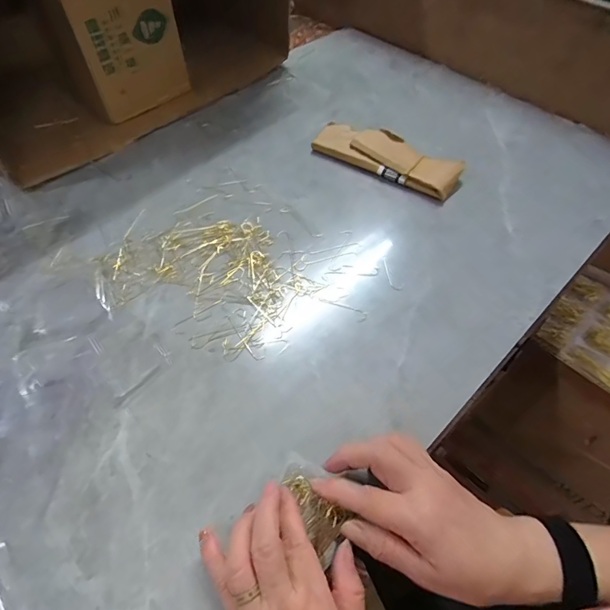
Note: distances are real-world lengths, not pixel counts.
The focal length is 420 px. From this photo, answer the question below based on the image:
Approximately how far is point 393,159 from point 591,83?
0.375m

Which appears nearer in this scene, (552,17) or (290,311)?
(290,311)

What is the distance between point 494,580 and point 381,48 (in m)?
0.747

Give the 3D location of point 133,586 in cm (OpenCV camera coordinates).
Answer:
(-12.2, 20.1, 29.6)

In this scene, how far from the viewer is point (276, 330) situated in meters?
0.420

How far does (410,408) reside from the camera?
1.247ft

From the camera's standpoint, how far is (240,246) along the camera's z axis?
1.591 feet

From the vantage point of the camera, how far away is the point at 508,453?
0.743m

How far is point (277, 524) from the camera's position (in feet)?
0.930

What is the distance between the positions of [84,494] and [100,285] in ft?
0.687

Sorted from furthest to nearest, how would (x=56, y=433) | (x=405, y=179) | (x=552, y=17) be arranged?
(x=552, y=17), (x=405, y=179), (x=56, y=433)

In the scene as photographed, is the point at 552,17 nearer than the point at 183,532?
No

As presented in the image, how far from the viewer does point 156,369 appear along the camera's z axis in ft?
1.280

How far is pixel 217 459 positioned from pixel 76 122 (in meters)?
0.562

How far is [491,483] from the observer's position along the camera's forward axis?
0.861 metres

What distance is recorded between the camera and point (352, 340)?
42.0 centimetres

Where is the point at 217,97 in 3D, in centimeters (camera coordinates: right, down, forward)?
(-14.6, -34.4, 69.0)

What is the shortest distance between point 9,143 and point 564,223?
34.01 inches

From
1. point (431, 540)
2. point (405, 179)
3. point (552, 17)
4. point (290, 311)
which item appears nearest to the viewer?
point (431, 540)

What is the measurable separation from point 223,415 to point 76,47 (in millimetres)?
518

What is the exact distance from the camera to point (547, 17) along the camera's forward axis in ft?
2.093

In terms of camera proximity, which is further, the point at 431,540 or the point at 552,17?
the point at 552,17

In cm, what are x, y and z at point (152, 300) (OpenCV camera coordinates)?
(-16.0, -0.4, 43.2)
